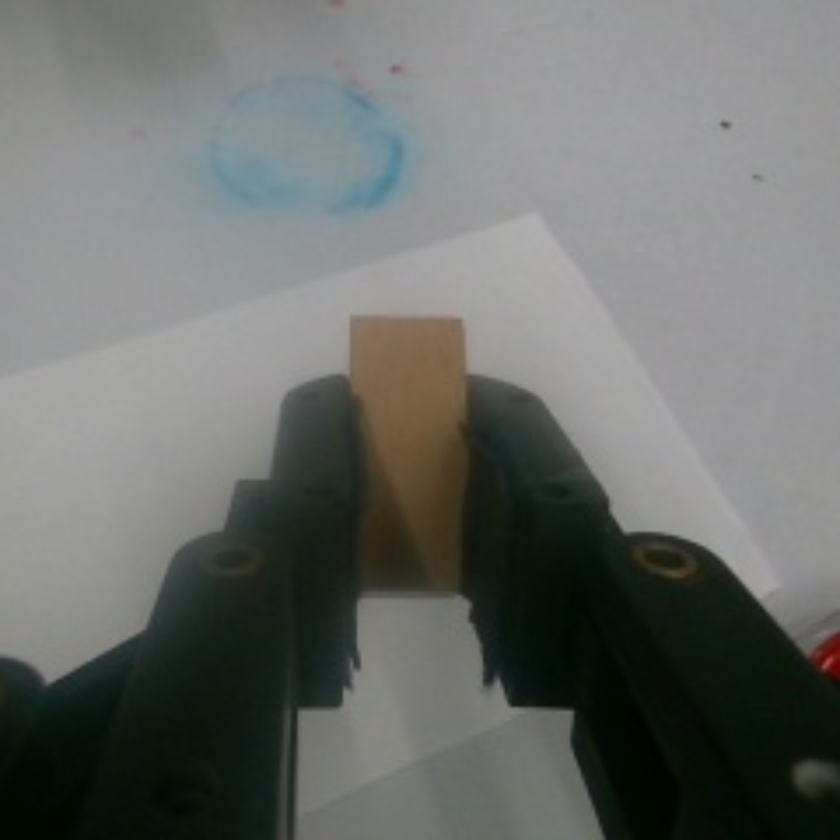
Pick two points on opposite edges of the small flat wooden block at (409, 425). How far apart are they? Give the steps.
Real size ≈ 3.6 cm
Edge pixels: (409, 320), (409, 589)
Size in the image = 589 - 320 = 269 px
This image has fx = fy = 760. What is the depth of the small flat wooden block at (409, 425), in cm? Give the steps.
Depth = focal length × real size / size in the image = 760 × 3.6 / 269 = 10.2 cm
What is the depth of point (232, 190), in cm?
18.4
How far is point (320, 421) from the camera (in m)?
0.096
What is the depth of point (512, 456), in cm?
8.7
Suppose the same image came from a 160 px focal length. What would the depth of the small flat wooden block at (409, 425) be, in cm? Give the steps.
Depth = focal length × real size / size in the image = 160 × 3.6 / 269 = 2.1 cm
